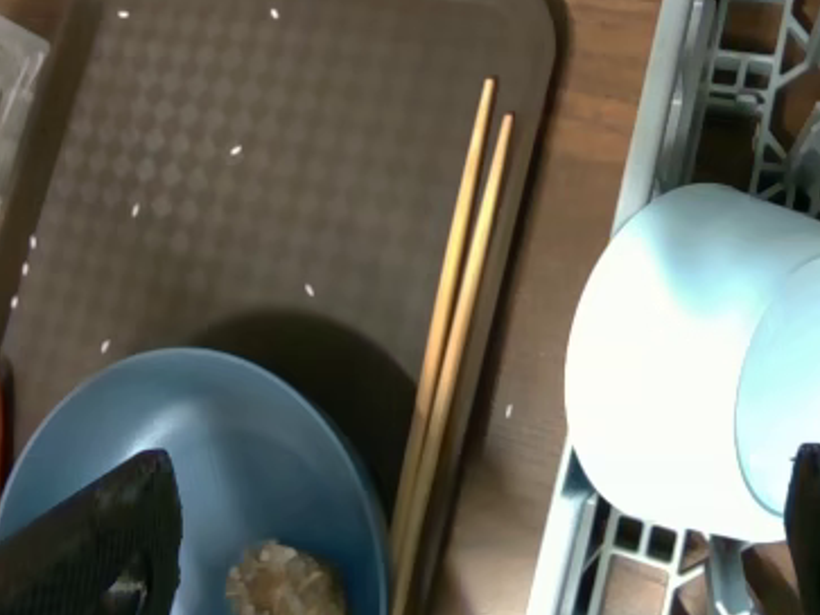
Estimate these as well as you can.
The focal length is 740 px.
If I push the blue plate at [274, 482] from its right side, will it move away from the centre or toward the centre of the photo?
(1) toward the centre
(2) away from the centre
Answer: (2)
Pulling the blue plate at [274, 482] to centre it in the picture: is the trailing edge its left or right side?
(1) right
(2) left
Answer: (2)
